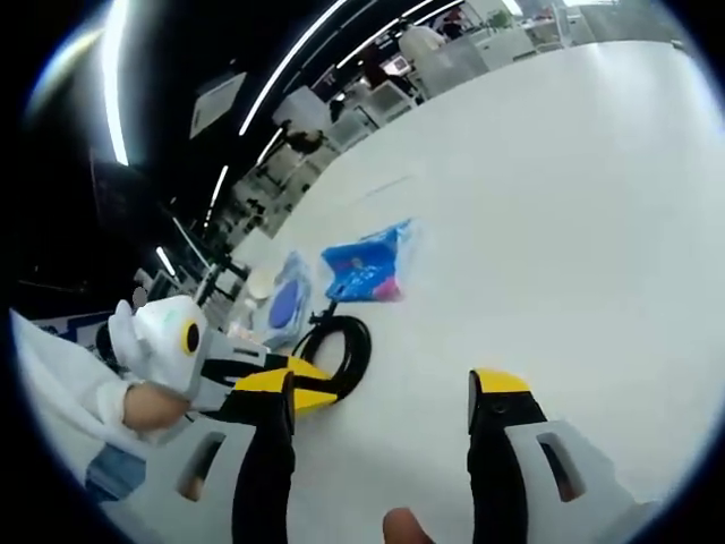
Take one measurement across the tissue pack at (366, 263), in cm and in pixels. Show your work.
Actual span ≈ 7.8 cm
Opposite edges: (366, 237), (368, 301)
Span in the image = √((368 − 366)² + (301 − 237)²) = 64 px
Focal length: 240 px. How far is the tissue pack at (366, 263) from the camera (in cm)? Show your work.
Distance = focal length × actual span ÷ span in the image = 240 × 7.8 ÷ 64 = 29.2 cm
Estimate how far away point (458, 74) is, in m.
1.006
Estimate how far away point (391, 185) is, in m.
0.429
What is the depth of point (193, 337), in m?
0.133
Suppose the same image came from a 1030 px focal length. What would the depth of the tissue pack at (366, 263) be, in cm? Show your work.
Distance = focal length × actual span ÷ span in the image = 1030 × 7.8 ÷ 64 = 125.5 cm
